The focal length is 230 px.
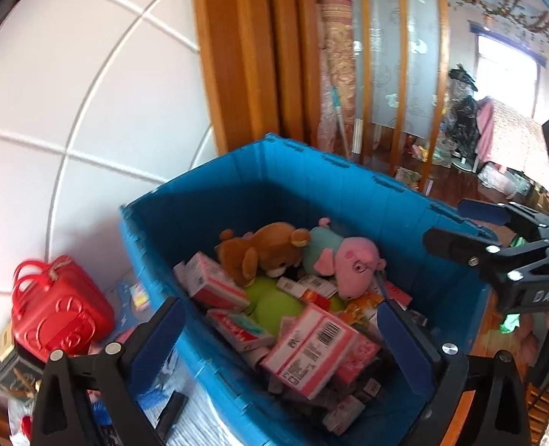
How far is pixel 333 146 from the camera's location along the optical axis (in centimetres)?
110.1

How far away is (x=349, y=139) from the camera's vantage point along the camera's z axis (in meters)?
1.14

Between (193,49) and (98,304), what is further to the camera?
(193,49)

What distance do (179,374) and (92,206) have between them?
495mm

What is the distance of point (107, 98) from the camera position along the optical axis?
0.42 metres

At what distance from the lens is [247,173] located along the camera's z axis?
1.907 feet

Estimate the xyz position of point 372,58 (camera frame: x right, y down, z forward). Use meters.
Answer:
(0.529, -0.918, 0.966)

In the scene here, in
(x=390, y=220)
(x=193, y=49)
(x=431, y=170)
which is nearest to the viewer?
(x=390, y=220)

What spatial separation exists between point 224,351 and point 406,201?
1.215 feet

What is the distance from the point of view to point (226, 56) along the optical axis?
20.86 inches

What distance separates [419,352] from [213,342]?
0.24 m

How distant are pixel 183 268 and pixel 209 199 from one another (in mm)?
175

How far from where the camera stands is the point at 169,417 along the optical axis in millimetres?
314

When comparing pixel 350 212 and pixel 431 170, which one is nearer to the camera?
pixel 350 212

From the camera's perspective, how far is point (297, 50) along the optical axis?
0.66m

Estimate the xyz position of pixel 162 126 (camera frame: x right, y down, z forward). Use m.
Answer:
(-0.334, -0.288, 0.594)

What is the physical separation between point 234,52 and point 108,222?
61.9 cm

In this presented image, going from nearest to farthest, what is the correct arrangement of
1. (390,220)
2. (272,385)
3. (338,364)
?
(338,364) → (272,385) → (390,220)

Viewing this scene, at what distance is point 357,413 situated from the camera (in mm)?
271

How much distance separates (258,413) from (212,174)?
47.6 cm

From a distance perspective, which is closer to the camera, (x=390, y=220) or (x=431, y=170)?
(x=390, y=220)

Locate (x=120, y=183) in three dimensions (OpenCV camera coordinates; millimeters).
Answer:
(-443, -117, 556)

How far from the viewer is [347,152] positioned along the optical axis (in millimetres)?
1147
